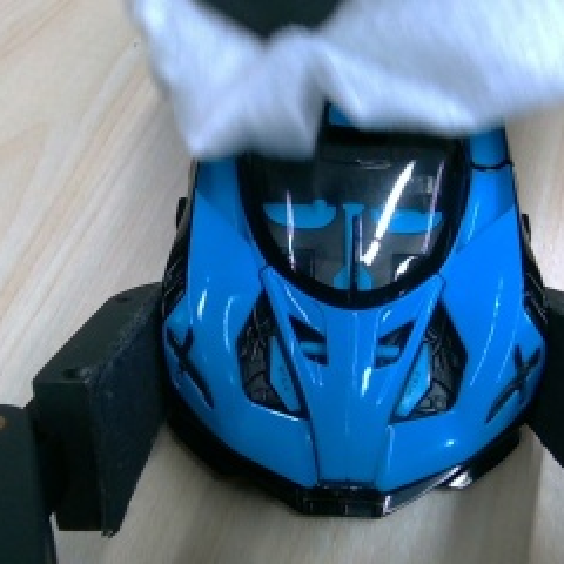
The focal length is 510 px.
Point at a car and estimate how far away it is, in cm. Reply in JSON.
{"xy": [353, 294], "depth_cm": 7.8}
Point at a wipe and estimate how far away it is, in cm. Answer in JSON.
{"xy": [435, 66], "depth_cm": 7.9}
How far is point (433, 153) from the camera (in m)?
0.086
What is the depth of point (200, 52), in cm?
8.0
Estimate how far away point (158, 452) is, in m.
0.099
